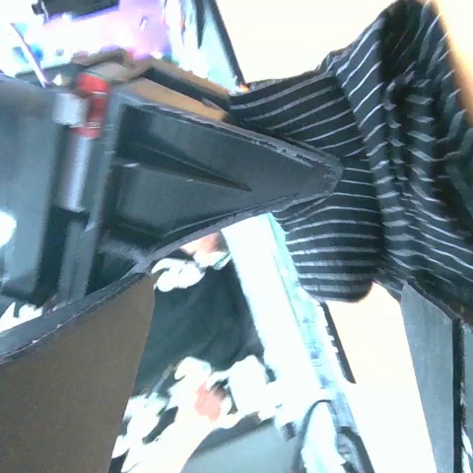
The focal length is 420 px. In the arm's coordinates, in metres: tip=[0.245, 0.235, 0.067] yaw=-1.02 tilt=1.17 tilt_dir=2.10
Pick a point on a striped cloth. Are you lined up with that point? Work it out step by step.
Striped cloth: at (411, 217)
Where the gripper would land if lowered vertically: (346, 260)
Error right in the image ≈ 0.011 m
Error up in the image ≈ 0.027 m
Image right, in the arm's axes = (cos(yaw), sin(yaw)) = (cos(-1.02), sin(-1.02)) = (0.523, -0.852)
Image up, in the arm's axes = (-sin(yaw), cos(yaw)) = (0.852, 0.523)
Move = error right × image right + error up × image up = 0.011 × (0.523, -0.852) + 0.027 × (0.852, 0.523) = (0.029, 0.005) m
New position = tip + move = (0.245, 0.235) + (0.029, 0.005) = (0.274, 0.240) m
Length of the move = √(0.029² + 0.005²) = 0.029 m
Lined up (within 0.02 m)? 0.029 ≥ 0.02, so no
